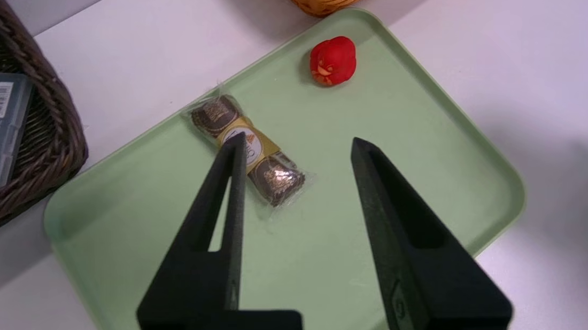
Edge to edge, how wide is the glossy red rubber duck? ~4 centimeters
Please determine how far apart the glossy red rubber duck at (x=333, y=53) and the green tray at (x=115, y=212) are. ~25 centimeters
